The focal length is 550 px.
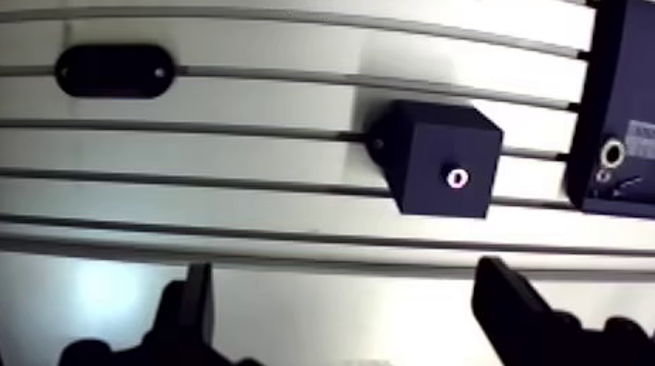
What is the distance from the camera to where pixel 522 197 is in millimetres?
507

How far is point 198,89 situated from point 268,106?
0.06 meters

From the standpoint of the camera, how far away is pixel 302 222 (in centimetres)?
49.8

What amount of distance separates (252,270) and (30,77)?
27.2 centimetres

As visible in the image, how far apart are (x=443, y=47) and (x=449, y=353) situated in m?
0.33

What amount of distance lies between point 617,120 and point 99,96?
478mm

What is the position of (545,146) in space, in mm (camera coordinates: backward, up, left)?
(-488, 36, -209)

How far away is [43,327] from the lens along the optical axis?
1.662 feet

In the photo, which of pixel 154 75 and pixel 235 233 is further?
pixel 235 233

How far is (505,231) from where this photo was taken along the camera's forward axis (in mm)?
520

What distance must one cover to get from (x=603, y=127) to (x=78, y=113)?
0.47 meters

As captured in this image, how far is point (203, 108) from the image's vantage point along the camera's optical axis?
0.45 metres

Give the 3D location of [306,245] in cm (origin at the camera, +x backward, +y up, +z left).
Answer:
(-50.9, -5.8, 2.0)

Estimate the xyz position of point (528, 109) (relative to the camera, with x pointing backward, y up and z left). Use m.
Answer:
(-0.473, 0.068, -0.186)

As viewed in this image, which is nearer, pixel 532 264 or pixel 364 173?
pixel 364 173

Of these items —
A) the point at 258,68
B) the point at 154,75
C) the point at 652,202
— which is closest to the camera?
the point at 154,75

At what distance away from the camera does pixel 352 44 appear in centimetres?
43.7

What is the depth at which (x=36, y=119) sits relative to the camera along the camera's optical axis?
0.44 meters

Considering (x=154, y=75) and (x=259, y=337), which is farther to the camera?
(x=259, y=337)

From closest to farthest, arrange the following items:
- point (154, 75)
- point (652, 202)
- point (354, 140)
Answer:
point (154, 75), point (354, 140), point (652, 202)

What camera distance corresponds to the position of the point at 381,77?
1.478 feet

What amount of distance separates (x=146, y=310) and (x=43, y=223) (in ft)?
0.44

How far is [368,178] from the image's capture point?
48.6cm
